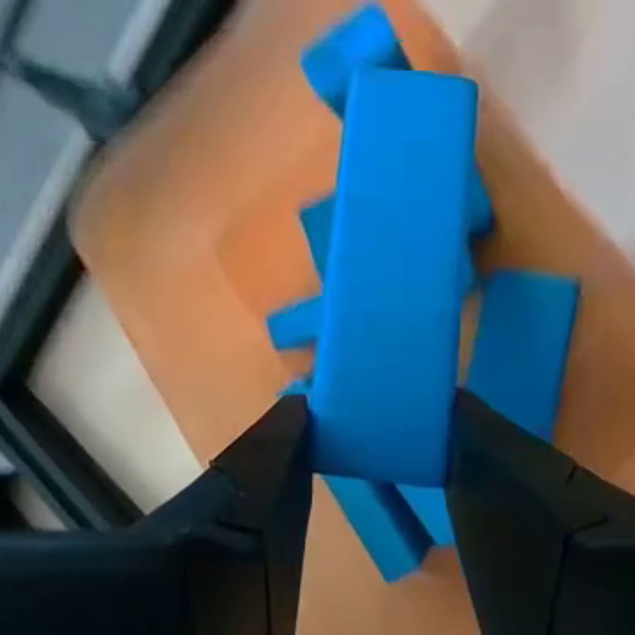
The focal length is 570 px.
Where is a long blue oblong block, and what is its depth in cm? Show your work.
Position in the image: (380, 395)
Edges: (372, 481), (414, 72)
Apparent size = √((414 - 372)² + (481 - 72)²) = 411 px
Real size ≈ 7.4 cm
Distance from the camera = focal length · real size / apparent size = 570 · 7.4 / 411 = 10.3 cm
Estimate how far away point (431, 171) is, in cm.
10.2
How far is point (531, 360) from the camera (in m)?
0.181
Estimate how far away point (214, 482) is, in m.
0.070
